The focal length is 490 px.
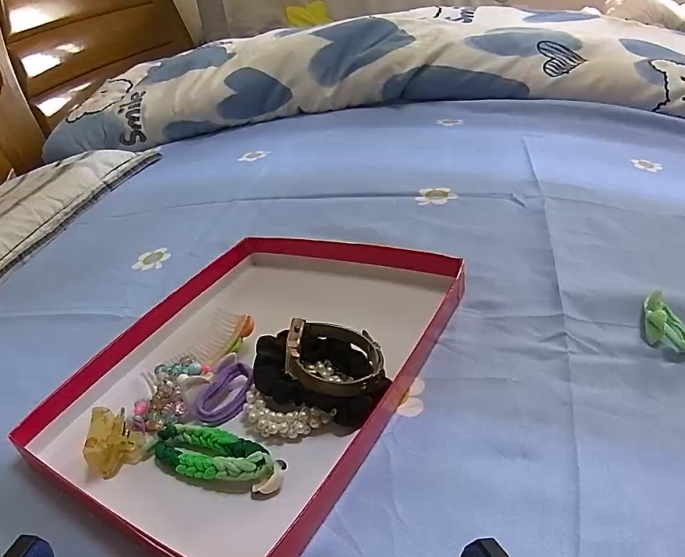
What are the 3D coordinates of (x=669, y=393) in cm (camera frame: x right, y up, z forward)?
(21.6, -5.6, 25.9)

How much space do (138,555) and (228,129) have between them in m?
0.895

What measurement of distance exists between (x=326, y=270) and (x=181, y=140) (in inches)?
27.28

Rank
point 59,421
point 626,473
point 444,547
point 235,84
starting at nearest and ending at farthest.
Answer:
point 444,547 → point 626,473 → point 59,421 → point 235,84

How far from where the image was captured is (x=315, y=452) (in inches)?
9.93

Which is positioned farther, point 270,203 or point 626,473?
point 270,203

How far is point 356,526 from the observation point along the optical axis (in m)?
0.209

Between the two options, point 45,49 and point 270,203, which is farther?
point 45,49

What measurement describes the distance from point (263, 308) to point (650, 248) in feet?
1.199

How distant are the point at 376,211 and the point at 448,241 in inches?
4.02

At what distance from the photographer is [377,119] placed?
0.840 m

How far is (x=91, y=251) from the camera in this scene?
0.575 metres

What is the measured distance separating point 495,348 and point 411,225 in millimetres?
194

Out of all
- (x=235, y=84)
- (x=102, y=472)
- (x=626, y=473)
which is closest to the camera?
(x=626, y=473)

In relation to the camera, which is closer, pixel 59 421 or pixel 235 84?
pixel 59 421

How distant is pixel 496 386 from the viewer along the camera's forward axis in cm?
28.4

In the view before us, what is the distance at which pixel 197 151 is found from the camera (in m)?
0.862

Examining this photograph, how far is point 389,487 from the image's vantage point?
228mm

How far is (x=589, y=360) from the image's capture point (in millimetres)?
293

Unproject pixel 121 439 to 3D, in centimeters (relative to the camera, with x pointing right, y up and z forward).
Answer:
(-13.0, -9.2, 25.5)

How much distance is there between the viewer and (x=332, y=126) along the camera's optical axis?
83.8 centimetres

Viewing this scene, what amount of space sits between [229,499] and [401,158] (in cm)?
51.9

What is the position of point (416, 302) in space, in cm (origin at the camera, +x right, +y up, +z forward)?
(5.6, -1.7, 36.8)
